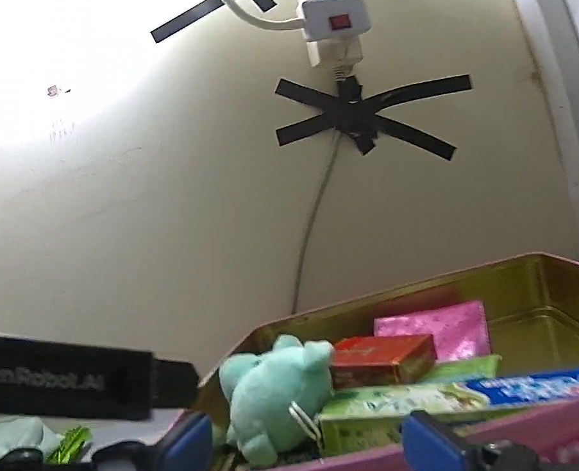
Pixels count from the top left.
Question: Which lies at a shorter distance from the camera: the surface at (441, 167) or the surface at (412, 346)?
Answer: the surface at (412, 346)

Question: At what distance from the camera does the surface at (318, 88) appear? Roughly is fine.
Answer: roughly 50 centimeters

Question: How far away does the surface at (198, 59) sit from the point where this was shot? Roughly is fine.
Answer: roughly 49 centimeters

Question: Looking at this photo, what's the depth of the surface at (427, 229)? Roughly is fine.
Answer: roughly 51 centimeters

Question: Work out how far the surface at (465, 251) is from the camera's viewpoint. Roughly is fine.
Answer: roughly 52 centimeters

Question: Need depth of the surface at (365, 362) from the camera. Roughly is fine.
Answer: roughly 32 centimeters

